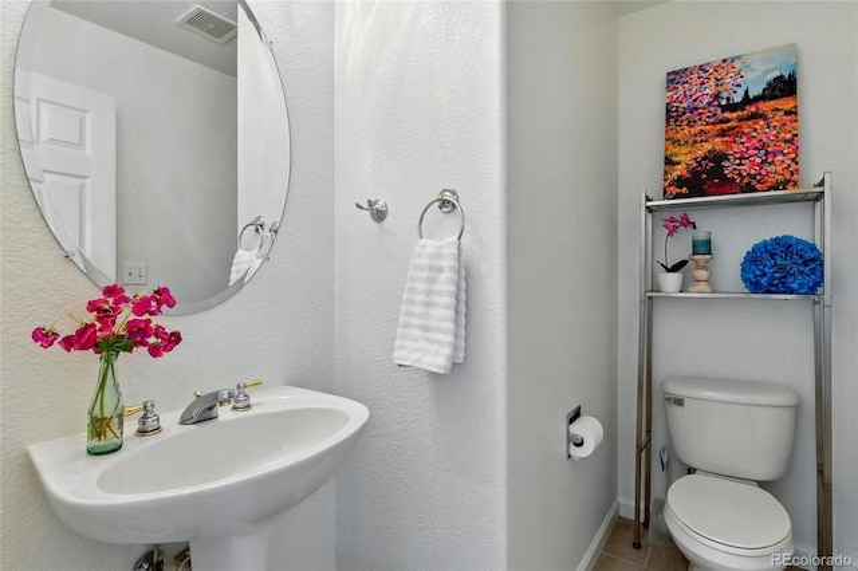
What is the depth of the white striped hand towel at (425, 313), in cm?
107.0
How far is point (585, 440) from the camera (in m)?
1.413
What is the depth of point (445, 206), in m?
1.127
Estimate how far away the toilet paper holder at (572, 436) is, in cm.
143.1
